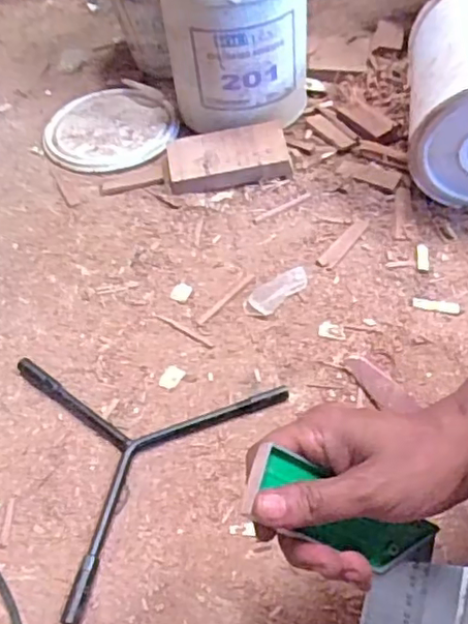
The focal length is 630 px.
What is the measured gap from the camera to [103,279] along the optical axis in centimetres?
68.1

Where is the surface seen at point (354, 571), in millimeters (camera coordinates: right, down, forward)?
(63, 134, 329)

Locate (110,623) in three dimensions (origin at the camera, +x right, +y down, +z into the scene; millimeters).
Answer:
(-90, 225, 460)

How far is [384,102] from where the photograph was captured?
833 millimetres

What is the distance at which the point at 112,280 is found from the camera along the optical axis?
0.68 m

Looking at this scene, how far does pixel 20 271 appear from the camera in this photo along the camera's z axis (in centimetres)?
70.2

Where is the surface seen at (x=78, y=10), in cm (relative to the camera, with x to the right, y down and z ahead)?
(-28.8, -55.4, 115.1)

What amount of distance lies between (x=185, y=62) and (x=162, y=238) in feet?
0.72

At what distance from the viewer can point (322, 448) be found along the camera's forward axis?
0.34m

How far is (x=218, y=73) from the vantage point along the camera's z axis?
2.469 feet

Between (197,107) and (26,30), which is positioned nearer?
(197,107)

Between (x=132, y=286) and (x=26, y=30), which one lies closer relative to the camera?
(x=132, y=286)

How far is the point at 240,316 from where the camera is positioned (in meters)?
0.64

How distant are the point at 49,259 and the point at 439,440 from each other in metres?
0.51

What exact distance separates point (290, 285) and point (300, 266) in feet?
0.10

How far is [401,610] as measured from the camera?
0.35 m

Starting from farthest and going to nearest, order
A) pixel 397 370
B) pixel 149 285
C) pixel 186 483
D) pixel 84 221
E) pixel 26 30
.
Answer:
pixel 26 30 > pixel 84 221 > pixel 149 285 > pixel 397 370 > pixel 186 483

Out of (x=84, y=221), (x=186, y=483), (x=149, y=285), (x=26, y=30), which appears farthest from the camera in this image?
(x=26, y=30)

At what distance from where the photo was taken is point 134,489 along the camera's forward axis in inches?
20.65

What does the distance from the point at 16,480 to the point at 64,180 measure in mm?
410

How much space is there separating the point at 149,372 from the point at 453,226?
1.226 feet

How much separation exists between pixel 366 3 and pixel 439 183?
1.848ft

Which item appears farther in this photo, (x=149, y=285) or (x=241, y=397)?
(x=149, y=285)
